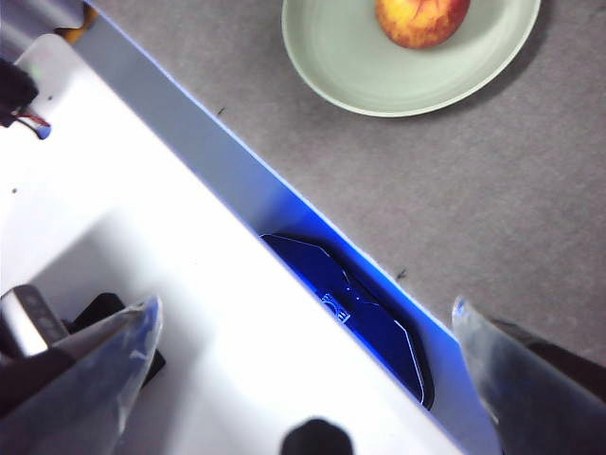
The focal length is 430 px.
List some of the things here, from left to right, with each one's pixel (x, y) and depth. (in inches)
black plastic object: [17, 89], 17.1 in
black plastic object: [106, 304], 15.0 in
light green plate: [339, 48], 14.6 in
red yellow apple: [410, 24], 12.0 in

